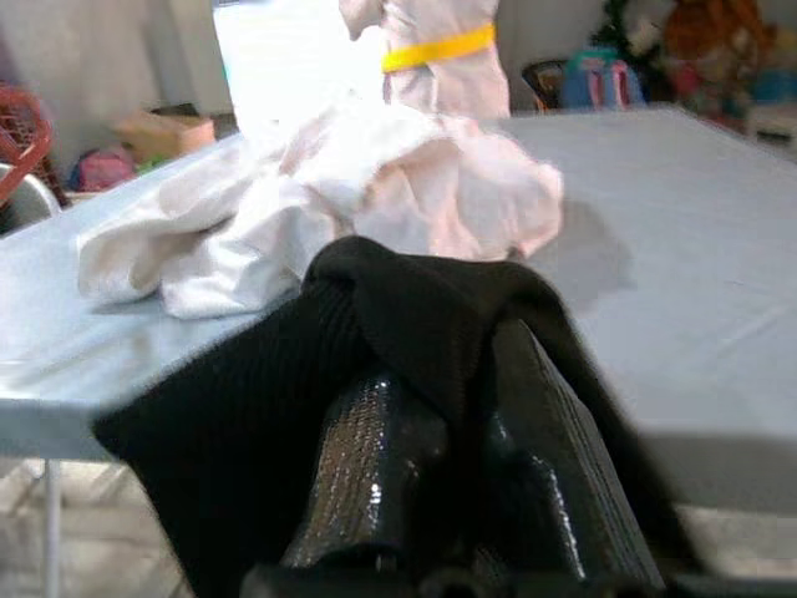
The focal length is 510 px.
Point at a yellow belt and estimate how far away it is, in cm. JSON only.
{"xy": [411, 56], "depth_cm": 108.8}
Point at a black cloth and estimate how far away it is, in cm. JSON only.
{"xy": [219, 442], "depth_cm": 7.1}
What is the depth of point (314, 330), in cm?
6.9
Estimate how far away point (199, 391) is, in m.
0.071
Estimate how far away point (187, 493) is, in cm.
7.6
